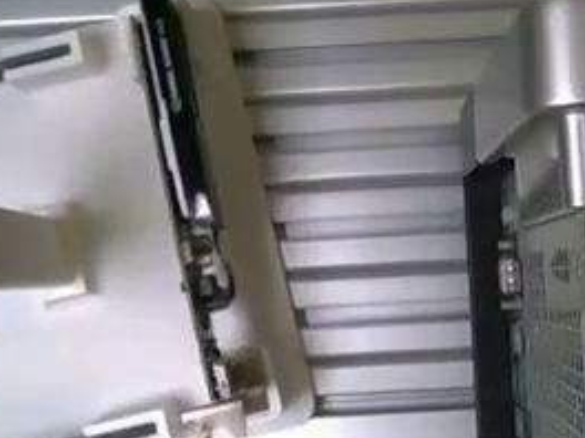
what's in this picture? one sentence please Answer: a close-up of a ridged silvery-grey surface, with a white plastic piece holding a thin dark circuit board on the left and a dark strip beside a mesh-like panel on the right.
is the point at (180, 167) nearer to camera compared to the point at (577, 91) Answer: no
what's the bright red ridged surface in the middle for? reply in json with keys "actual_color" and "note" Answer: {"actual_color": "silvery grey", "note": "the ridged surface isn't red, and its purpose isn't clear from the photo"}
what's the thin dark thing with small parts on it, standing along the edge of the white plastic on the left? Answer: looks like a circuit board
quick q: the white holder at (25, 136) under 20 cm from the cam? Answer: no
